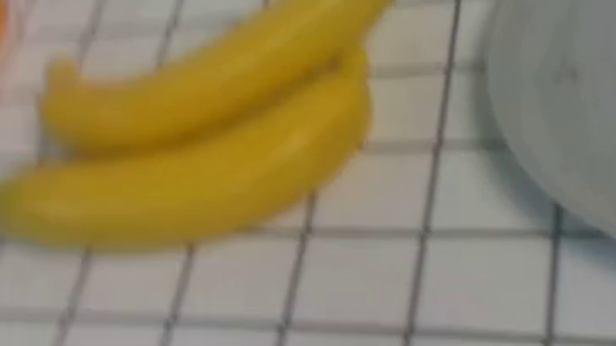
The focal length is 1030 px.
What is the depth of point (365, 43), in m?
0.451
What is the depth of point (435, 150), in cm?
40.5
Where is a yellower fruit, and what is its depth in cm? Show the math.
Position in the image: (207, 189)
Endpoints: (22, 239), (369, 114)
Size in the image = sqrt((369 - 22)^2 + (239 - 114)^2) = 369 px
True size: about 15.3 cm
Depth = focal length * true size / size in the image = 1030 * 15.3 / 369 = 42.7 cm
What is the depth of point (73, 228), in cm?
40.7
